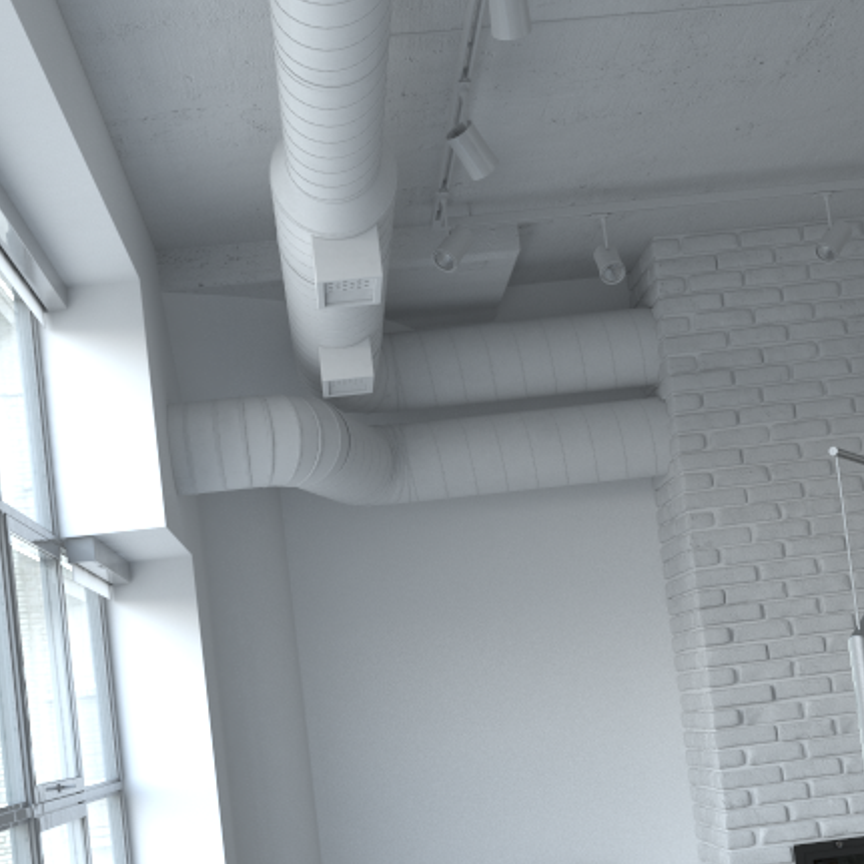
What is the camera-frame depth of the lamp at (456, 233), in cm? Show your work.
Edges: (447, 193), (440, 270)
Real size across the line of sight ≈ 25.0 cm
Size in the image = sqrt((447 - 440)^2 + (270 - 193)^2) = 77 px
Focal length ≈ 1780 px
Distance = focal length * real size / size in the image = 1780 * 25.0 / 77 = 577.9 cm
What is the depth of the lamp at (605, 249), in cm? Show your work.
Edges: (599, 218), (623, 281)
Real size across the line of sight ≈ 23.3 cm
Size in the image = sqrt((623 - 599)^2 + (281 - 218)^2) = 67 px
Distance = focal length * real size / size in the image = 1780 * 23.3 / 67 = 619.0 cm
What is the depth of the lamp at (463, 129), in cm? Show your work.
Edges: (458, 80), (490, 174)
Real size across the line of sight ≈ 26.3 cm
Size in the image = sqrt((490 - 458)^2 + (174 - 80)^2) = 99 px
Distance = focal length * real size / size in the image = 1780 * 26.3 / 99 = 472.9 cm
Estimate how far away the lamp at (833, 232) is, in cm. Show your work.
Edges: (829, 193), (821, 260)
Real size across the line of sight ≈ 23.7 cm
Size in the image = sqrt((829 - 821)^2 + (260 - 193)^2) = 67 px
Distance = focal length * real size / size in the image = 1780 * 23.7 / 67 = 629.6 cm
